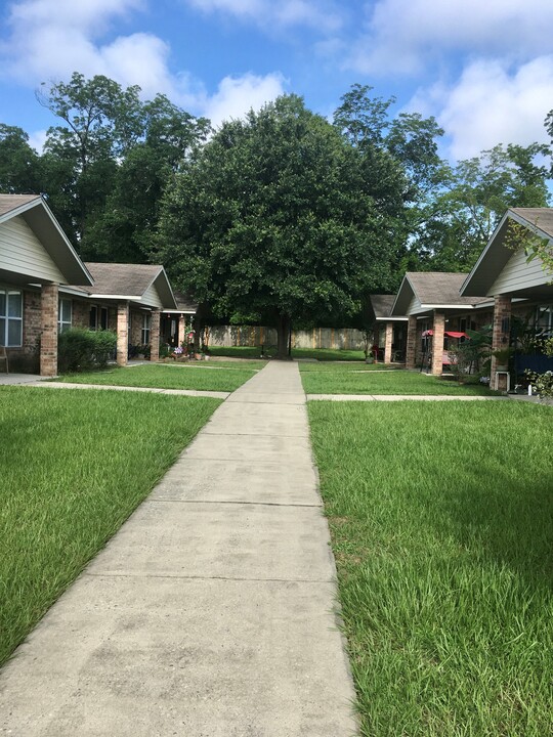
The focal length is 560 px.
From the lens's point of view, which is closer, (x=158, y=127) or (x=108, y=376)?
(x=108, y=376)

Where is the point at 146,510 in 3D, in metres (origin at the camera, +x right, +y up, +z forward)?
(-1.05, -1.15, 4.53)

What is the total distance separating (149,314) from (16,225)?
17465 mm

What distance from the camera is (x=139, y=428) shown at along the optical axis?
7.47m

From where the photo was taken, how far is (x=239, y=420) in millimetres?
9070

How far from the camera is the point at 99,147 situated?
51562 mm

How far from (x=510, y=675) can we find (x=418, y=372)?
21563mm

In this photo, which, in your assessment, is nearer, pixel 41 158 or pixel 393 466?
pixel 393 466

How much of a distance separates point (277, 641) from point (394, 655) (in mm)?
549

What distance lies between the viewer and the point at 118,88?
5219 cm

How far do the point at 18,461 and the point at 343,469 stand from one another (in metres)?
3.27

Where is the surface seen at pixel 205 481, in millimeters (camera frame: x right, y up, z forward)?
(-689, -1096, 5395)

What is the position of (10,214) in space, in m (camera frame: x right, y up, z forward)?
(-5.43, 3.15, 11.38)

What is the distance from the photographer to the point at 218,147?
99.0 feet

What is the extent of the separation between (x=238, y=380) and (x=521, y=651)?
14095 millimetres

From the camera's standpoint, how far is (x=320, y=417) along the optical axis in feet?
30.9

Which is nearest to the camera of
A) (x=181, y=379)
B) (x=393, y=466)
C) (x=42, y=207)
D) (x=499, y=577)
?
(x=499, y=577)

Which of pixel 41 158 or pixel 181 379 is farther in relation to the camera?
pixel 41 158

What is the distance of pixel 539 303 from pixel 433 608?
647 inches

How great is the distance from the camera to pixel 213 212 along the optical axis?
28.7m

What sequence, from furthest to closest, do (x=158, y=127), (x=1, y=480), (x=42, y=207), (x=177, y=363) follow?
1. (x=158, y=127)
2. (x=177, y=363)
3. (x=42, y=207)
4. (x=1, y=480)

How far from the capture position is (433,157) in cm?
4991

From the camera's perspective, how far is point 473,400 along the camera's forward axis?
12125 mm
